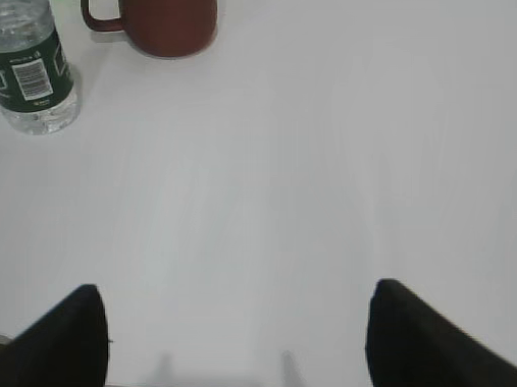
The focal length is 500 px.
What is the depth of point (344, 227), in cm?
29.9
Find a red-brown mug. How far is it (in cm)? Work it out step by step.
Position in the image: (169, 23)
Opposite edges: (87, 23), (215, 23)
Size in the image = 215 - 87 = 128 px
True size ≈ 9.9 cm
Depth = focal length * true size / size in the image = 500 * 9.9 / 128 = 38.7 cm
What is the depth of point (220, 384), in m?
0.241
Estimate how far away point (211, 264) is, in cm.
28.2
